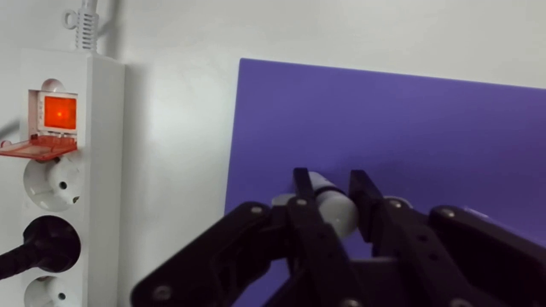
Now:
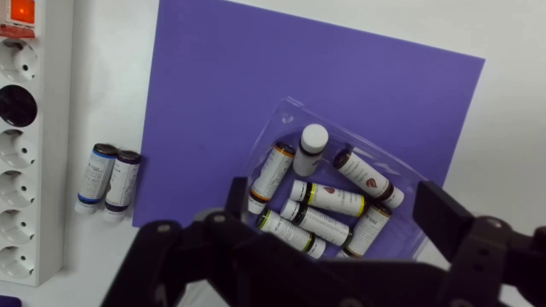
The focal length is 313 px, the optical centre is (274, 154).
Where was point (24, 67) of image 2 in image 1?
[62, 185]
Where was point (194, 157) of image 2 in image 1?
hidden
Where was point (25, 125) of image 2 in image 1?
[65, 270]
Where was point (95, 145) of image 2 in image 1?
hidden
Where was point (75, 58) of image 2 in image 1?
[126, 161]
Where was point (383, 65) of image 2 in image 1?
out of view
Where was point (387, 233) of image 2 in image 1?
out of view
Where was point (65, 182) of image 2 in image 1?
out of view
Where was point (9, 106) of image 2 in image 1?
[43, 252]
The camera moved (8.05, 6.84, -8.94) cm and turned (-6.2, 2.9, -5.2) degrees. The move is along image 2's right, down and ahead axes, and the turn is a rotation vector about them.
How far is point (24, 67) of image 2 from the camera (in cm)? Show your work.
In image 1: (62, 185)
Lens distortion: small
With the camera's turn undone = (62, 185) rotated by (6.2, -2.9, 5.2) degrees = (38, 131)
Parallax in y = 131 - 67 = 64 px
Pixels from centre = 131 - 154 = -23 px
Depth = (focal length * move down - pixels from centre * move ahead) / parallax = (313 * 6.84 - (-23) * (-8.94)) / 64 = (2140.92 - 205.62) / 64 = 1935.3 / 64 = 30.2 cm
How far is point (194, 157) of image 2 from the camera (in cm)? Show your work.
In image 1: hidden, so can't triangulate
Depth by eye: about 34.0 cm
